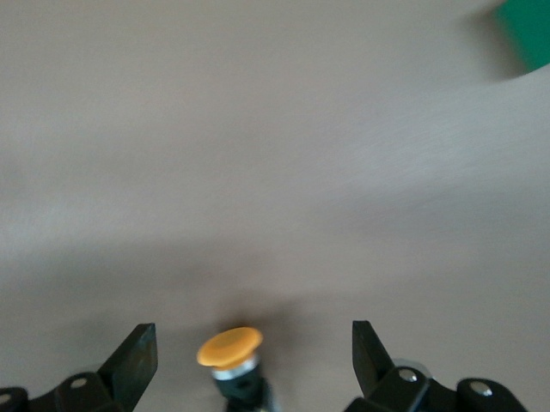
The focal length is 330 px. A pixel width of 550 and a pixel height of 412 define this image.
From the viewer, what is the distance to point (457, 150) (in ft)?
0.73

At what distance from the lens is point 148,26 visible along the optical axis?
219 mm

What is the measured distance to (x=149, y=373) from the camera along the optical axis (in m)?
0.14

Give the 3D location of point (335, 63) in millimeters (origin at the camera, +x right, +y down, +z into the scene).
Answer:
(39, -96, 222)

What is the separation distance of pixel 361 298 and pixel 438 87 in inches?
5.94

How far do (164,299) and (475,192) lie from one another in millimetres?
221

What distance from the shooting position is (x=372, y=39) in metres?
0.22

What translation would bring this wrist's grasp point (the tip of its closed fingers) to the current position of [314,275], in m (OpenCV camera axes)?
(0.036, -0.014, 0.059)

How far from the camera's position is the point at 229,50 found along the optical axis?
0.22m

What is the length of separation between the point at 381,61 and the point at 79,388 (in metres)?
0.24

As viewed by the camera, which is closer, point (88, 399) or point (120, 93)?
point (88, 399)

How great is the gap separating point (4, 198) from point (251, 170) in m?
0.16

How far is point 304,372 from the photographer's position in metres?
0.22

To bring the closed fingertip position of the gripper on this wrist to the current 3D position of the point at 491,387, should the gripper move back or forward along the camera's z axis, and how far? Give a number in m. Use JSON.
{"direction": "back", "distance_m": 0.069}

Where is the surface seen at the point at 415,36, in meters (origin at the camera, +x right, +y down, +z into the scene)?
(0.093, -0.115, 0.221)

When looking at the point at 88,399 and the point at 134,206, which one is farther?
the point at 134,206

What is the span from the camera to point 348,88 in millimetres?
223

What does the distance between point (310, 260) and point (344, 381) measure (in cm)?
8.5

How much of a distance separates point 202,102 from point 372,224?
14.0 cm

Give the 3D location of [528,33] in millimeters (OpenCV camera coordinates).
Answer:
(154, -106, 202)

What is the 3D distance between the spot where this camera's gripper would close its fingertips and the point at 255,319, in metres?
0.06

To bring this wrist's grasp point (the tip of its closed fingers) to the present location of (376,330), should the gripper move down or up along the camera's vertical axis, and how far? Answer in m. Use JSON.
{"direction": "down", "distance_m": 0.023}

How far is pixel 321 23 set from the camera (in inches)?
8.74

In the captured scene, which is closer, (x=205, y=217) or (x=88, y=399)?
(x=88, y=399)

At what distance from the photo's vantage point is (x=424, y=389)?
0.320ft
